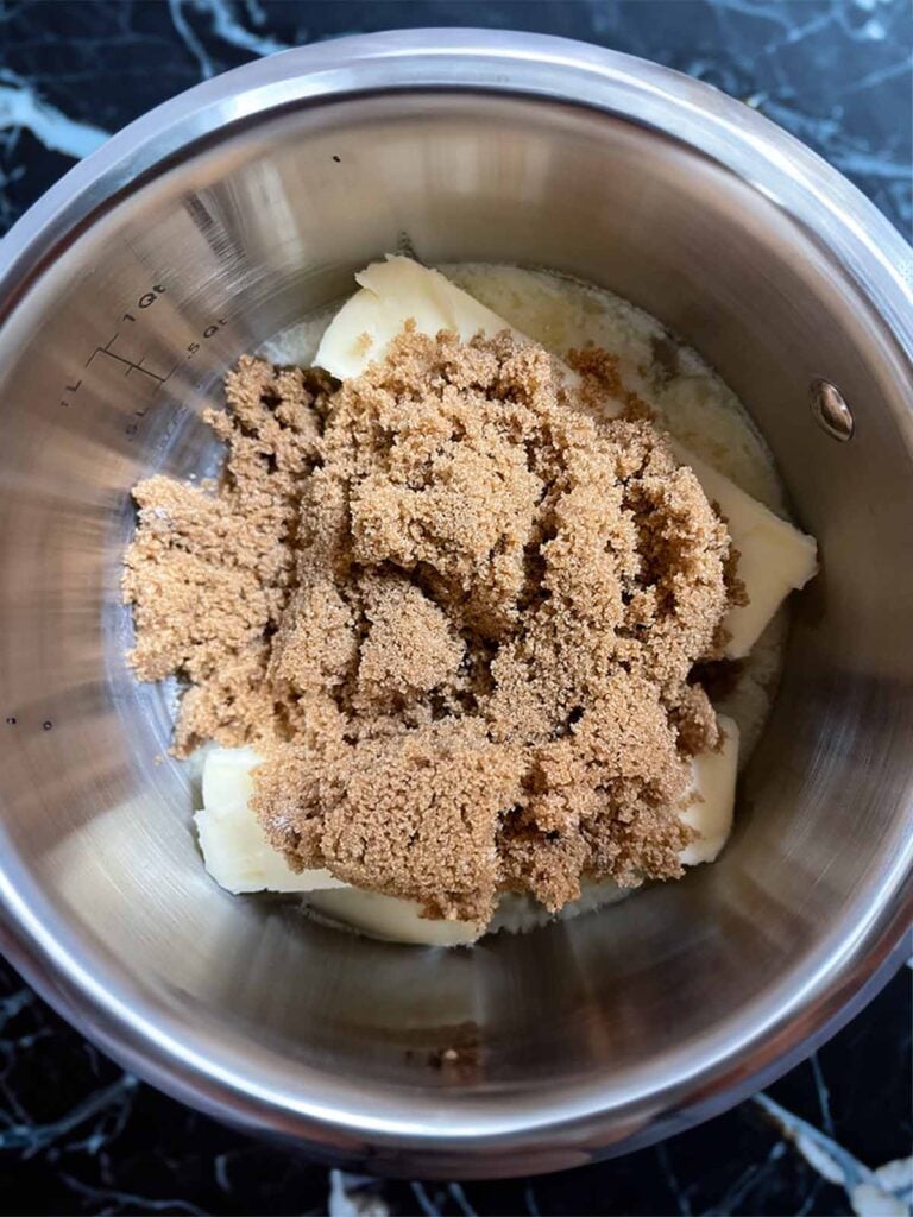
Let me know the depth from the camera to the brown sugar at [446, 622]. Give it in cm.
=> About 33.0 centimeters
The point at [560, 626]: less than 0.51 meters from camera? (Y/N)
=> Y
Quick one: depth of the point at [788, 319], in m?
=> About 0.316 meters
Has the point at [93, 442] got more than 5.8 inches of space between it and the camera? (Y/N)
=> Y
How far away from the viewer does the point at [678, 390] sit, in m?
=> About 0.354 meters
